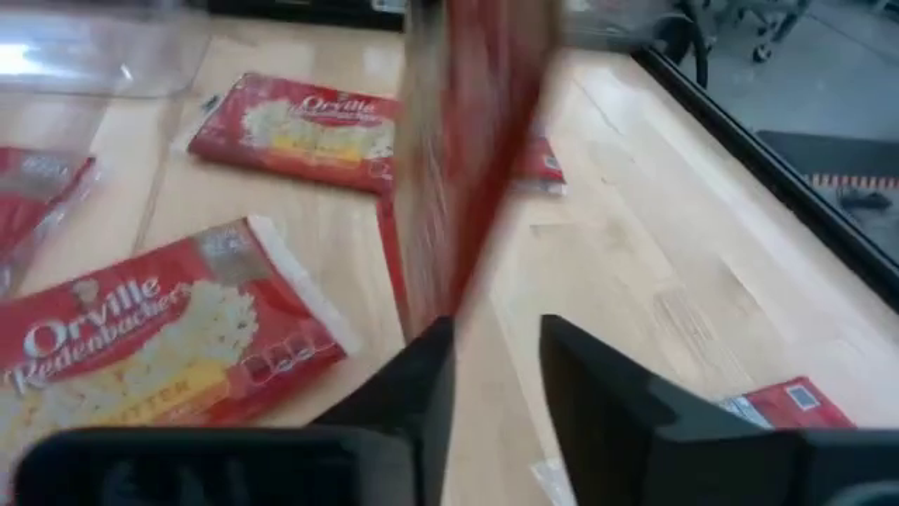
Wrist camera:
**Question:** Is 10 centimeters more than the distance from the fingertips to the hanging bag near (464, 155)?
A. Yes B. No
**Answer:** A. Yes

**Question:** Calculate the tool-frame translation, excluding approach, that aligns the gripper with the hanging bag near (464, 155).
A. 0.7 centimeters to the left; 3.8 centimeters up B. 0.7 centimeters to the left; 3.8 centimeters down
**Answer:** A. 0.7 centimeters to the left; 3.8 centimeters up

